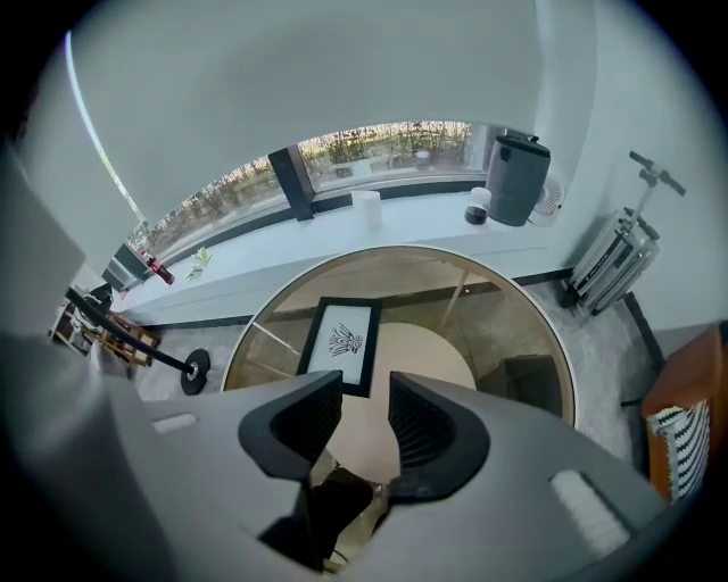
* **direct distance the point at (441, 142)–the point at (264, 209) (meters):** 0.86
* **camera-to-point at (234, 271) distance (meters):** 0.54
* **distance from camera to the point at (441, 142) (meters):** 0.58
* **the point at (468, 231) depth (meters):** 0.47
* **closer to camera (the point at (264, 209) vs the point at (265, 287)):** point at (265, 287)
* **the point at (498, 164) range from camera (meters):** 0.37
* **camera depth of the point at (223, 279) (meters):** 0.53
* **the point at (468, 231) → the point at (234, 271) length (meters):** 0.81
